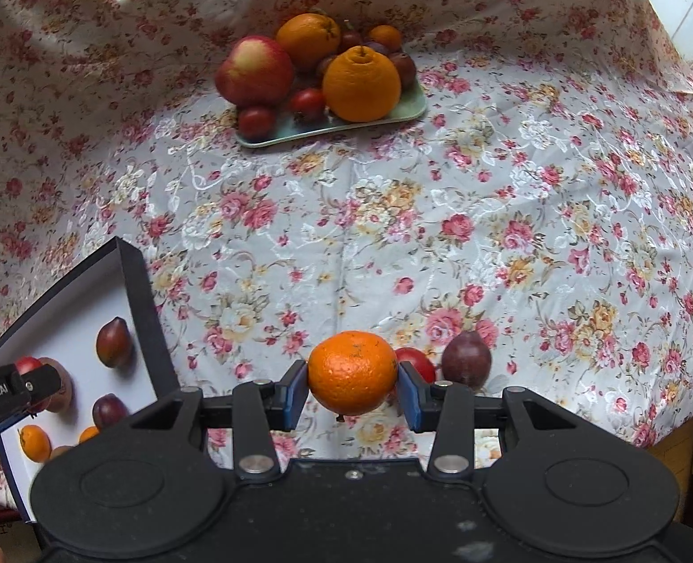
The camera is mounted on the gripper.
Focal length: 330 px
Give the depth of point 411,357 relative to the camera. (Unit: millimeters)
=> 202 millimeters
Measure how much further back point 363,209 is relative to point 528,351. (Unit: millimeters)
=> 42 millimeters
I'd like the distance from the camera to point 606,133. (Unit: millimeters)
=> 263 millimeters
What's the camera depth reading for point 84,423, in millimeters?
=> 223 millimeters
